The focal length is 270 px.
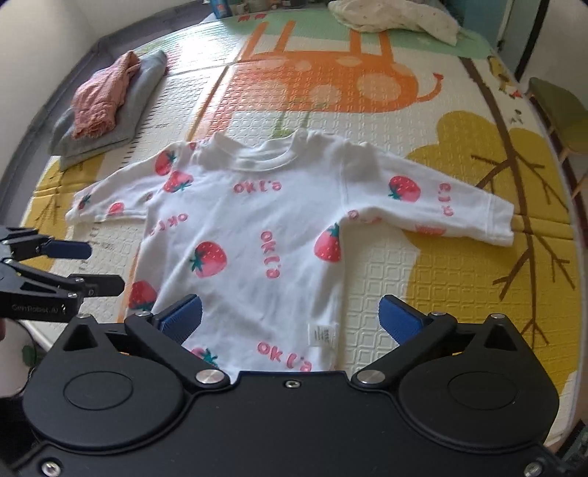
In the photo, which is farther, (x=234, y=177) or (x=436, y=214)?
(x=234, y=177)

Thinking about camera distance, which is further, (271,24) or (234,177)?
(271,24)

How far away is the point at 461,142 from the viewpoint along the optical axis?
310 mm

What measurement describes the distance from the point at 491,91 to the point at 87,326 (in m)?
0.582

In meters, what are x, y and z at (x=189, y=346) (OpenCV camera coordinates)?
(-0.105, 0.122, 0.250)

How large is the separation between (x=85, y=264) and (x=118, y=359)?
375 mm

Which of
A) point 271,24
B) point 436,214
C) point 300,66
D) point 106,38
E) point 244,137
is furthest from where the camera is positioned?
point 106,38

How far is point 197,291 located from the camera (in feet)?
0.881

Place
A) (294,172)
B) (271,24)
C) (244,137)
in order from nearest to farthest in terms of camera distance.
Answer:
(294,172) → (244,137) → (271,24)

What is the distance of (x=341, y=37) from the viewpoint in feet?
1.548

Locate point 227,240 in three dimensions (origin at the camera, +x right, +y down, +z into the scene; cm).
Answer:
(-7.0, 1.4, 29.1)

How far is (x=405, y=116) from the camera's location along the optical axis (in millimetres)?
339

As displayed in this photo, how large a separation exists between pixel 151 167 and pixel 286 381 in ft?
1.265

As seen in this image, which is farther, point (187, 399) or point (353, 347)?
point (353, 347)

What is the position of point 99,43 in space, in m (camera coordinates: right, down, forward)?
(-1.402, -1.345, 1.261)

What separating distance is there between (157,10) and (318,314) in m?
1.875

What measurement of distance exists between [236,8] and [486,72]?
0.669 metres

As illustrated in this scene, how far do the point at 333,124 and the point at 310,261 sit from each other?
0.196m

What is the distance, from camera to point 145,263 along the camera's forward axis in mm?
278

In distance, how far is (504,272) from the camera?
0.773 feet

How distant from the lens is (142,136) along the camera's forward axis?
40.8 centimetres

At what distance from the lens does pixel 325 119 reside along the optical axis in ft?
1.164

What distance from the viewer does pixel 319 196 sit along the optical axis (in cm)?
29.5
